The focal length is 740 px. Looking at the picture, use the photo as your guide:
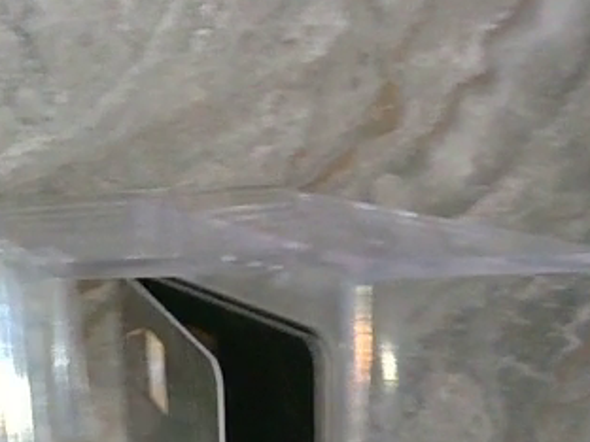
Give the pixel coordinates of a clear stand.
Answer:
(475,335)

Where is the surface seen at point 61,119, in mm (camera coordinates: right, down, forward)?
(-40, -17, 127)

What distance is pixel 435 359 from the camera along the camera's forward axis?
0.518 feet

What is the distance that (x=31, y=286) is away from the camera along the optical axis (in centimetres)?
13.0

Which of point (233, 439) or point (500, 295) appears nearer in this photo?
point (233, 439)

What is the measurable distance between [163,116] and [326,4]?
0.04 m

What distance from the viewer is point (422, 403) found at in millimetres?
159

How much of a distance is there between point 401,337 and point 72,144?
3.00 inches

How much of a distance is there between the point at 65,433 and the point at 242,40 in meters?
0.08

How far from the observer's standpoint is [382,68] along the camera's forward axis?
0.14 metres

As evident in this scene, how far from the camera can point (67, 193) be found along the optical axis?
5.10 inches

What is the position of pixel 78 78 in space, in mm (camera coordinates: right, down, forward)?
(-37, -24, 127)

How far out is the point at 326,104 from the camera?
141 millimetres

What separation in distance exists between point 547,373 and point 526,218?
3.7 centimetres

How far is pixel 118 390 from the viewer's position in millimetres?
136

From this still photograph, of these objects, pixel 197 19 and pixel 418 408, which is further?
pixel 418 408

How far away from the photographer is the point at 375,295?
15.1cm

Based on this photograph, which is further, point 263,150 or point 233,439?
point 263,150
